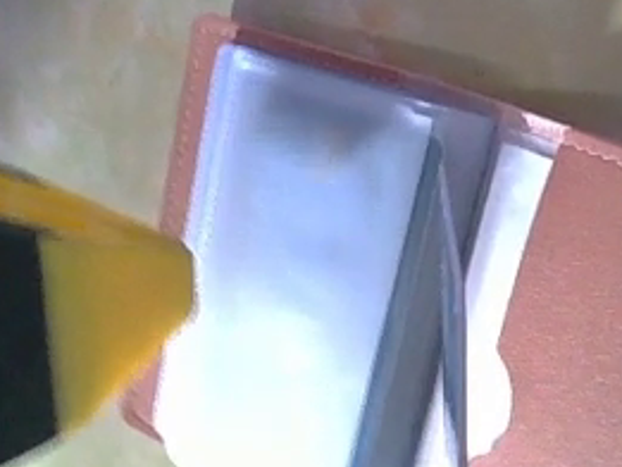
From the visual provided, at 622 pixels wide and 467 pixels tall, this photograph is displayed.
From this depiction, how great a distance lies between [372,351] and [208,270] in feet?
0.159

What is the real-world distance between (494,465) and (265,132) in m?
0.082

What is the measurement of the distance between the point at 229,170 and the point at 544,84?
0.072 meters

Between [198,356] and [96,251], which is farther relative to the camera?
[198,356]

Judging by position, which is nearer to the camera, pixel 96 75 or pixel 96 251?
pixel 96 251

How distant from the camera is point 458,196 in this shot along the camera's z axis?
0.167 m

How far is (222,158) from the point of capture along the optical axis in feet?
0.678

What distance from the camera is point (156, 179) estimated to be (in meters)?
0.242

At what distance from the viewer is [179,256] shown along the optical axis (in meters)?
0.182

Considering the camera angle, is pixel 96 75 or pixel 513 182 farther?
pixel 96 75

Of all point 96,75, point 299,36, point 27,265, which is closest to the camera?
point 27,265

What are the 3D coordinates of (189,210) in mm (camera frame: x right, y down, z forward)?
(-29, -5, 234)

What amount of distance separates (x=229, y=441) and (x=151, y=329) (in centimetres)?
4.7

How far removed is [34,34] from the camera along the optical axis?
27.1 cm

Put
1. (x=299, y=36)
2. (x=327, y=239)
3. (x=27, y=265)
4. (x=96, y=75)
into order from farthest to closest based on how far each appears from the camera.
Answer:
(x=96, y=75)
(x=299, y=36)
(x=327, y=239)
(x=27, y=265)

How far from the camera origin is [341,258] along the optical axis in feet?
0.605

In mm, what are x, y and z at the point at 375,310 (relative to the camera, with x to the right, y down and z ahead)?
(13, 15, 180)

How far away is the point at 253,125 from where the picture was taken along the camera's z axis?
0.199 meters

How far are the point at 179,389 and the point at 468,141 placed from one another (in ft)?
0.320

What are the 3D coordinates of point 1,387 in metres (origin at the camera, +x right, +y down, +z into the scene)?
(-0.049, 0.025, 0.157)

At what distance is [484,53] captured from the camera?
177 mm

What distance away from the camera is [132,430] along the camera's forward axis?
255mm
